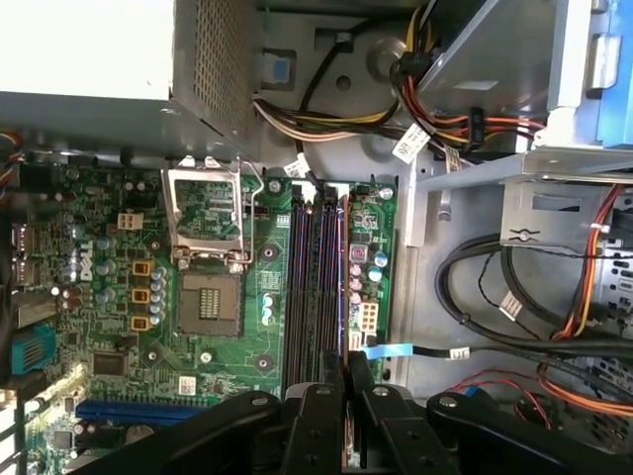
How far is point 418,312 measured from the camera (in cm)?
27.6

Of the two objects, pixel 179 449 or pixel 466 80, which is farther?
pixel 466 80

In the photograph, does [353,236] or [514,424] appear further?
[353,236]

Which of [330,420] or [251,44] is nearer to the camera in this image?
[330,420]

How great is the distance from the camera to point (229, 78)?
0.579 feet

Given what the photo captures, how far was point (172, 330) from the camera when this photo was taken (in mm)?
263

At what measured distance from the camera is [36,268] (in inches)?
10.08

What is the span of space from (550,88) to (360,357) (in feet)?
0.359

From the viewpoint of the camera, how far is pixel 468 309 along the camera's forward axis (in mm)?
276

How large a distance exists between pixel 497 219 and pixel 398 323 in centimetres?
9.9

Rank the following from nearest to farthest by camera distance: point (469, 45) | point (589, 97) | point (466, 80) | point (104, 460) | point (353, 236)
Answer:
point (104, 460) < point (589, 97) < point (469, 45) < point (466, 80) < point (353, 236)

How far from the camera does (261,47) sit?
249 millimetres

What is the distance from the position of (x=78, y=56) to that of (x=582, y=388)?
0.340m

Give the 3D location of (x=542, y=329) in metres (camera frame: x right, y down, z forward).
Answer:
(0.155, 0.060, 0.266)

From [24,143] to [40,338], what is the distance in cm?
12.3

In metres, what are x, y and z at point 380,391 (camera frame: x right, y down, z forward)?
(0.019, 0.045, 0.118)

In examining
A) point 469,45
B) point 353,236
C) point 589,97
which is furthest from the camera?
point 353,236

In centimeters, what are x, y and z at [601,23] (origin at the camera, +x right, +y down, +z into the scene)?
(7.6, -5.8, 10.3)

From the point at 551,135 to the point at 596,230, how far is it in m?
0.133

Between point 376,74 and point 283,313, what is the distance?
17.0cm

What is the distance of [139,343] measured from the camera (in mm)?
264

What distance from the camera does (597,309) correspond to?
267 millimetres

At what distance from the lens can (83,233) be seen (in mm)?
257
